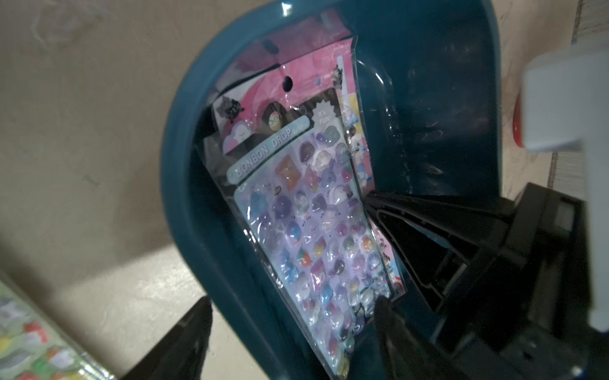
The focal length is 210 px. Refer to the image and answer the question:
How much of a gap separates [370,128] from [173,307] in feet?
0.56

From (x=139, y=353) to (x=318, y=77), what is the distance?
18.3 cm

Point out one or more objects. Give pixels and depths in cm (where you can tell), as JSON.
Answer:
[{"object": "box wall", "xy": [185, 171]}, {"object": "pink sheet", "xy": [297, 85], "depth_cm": 11.9}]

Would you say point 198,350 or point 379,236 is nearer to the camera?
point 198,350

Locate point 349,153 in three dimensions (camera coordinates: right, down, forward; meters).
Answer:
(0.038, -0.020, 0.147)

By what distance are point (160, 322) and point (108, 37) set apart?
0.14 metres

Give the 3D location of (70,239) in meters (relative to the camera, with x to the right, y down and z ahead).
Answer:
(-0.106, 0.025, 0.100)

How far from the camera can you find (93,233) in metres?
0.10

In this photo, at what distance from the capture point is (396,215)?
14.3 centimetres

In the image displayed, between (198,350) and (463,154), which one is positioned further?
(463,154)

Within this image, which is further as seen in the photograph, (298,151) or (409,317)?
(409,317)

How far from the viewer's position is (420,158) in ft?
0.55

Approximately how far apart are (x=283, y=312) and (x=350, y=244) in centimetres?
6.7

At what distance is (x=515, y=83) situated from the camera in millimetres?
243

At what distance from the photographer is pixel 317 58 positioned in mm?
121

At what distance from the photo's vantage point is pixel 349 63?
13.2 centimetres

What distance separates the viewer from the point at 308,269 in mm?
144

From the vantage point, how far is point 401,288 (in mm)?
194
